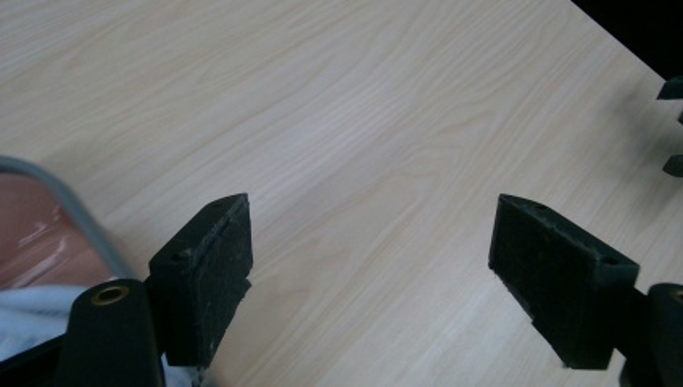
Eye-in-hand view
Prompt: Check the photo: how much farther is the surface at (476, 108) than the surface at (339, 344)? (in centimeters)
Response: Estimated 9.4 centimetres.

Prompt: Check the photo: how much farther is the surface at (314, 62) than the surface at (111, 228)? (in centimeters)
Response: Estimated 7.8 centimetres.

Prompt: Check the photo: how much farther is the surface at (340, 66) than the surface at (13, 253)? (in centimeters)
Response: Estimated 11.3 centimetres.

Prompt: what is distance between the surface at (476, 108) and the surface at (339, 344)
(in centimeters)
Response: Estimated: 24.5 centimetres.

